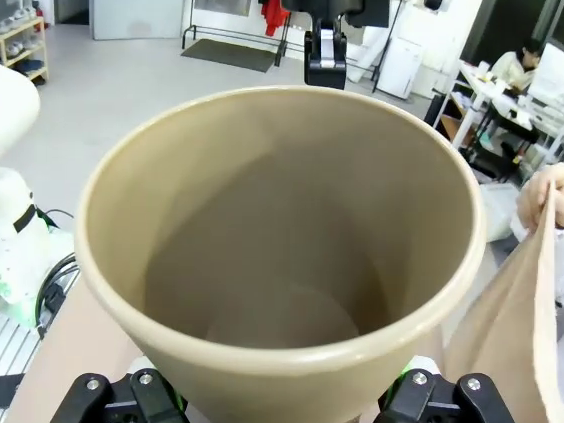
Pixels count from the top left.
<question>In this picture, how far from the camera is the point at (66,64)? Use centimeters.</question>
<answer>287.5 centimeters.</answer>
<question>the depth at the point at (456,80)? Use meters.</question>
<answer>2.694 meters.</answer>
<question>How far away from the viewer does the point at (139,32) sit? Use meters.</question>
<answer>3.475 meters.</answer>
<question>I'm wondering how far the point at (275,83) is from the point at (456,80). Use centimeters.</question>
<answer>159.7 centimeters.</answer>
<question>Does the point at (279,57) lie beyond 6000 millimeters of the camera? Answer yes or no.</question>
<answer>No.</answer>
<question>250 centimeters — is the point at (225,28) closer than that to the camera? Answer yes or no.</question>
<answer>No.</answer>
